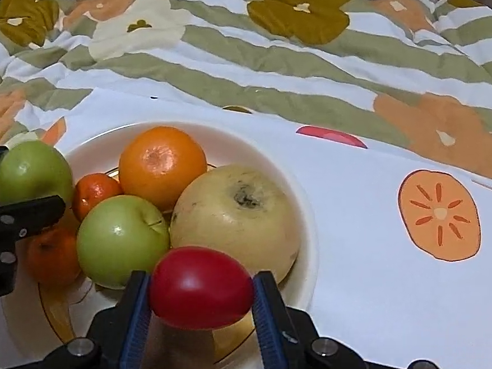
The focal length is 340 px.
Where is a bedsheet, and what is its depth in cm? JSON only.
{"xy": [407, 73], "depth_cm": 56.5}
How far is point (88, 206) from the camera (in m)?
0.21
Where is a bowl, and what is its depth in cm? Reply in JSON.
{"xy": [43, 318], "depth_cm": 19.3}
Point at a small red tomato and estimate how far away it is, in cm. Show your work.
Location: (202, 288)
Endpoints: (149, 288), (252, 288)
Span in the image = 252 - 149 = 103 px
Actual span ≈ 3.4 cm
Distance from the camera = focal length · actual span / span in the image = 340 · 3.4 / 103 = 11.2 cm
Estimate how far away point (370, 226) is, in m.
0.22
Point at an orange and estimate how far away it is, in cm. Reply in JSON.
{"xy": [164, 159], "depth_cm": 21.0}
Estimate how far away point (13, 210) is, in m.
0.15
